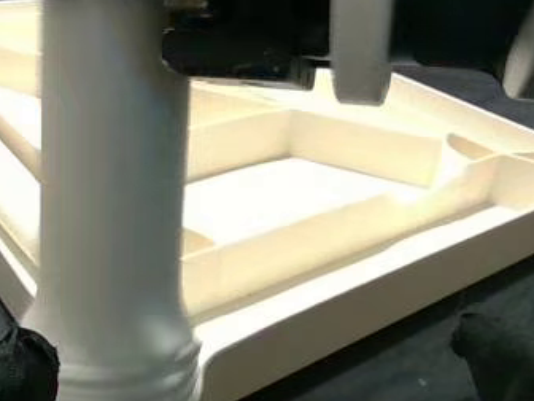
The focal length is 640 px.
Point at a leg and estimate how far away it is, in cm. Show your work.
Pixel: (108, 309)
Opposite edges: (42, 248), (178, 243)
Apparent span = sqrt((178 - 42)^2 + (248 - 243)^2) = 136 px
Real span: about 3.0 cm
Depth = focal length * real span / apparent span = 640 * 3.0 / 136 = 14.1 cm
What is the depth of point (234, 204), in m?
0.339
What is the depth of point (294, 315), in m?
0.204
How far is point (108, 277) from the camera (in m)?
0.142
